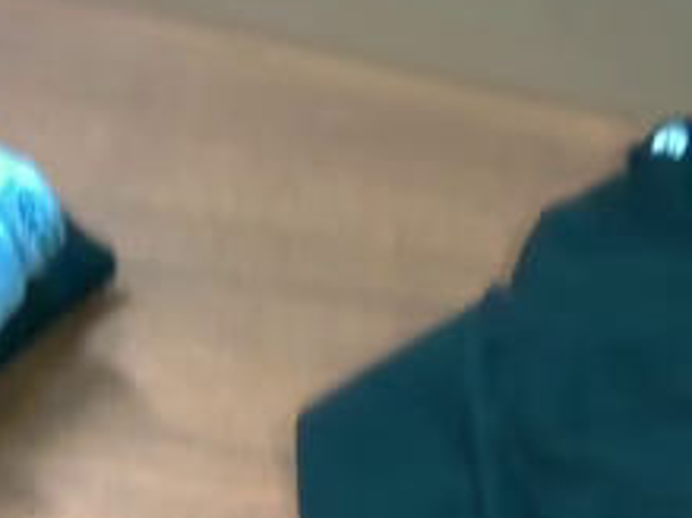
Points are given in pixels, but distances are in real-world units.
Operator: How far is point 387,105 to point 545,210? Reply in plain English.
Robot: Measured point to point, point 387,105 and point 545,210 are 12.2 cm apart.
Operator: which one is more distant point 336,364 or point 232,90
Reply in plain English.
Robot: For point 336,364 versus point 232,90, the deeper object is point 232,90.
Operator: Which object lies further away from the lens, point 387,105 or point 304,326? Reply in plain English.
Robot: Depth comparison of point 387,105 and point 304,326: the farther is point 387,105.
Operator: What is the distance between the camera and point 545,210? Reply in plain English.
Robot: Point 545,210 sits 47.9 cm from the camera.
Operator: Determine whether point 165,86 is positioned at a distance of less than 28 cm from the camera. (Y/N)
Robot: N
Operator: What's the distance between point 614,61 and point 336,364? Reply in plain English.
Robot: The 3D distance between point 614,61 and point 336,364 comes to 29.8 cm.
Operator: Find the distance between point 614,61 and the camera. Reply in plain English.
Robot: The camera sees point 614,61 at a depth of 57.8 cm.
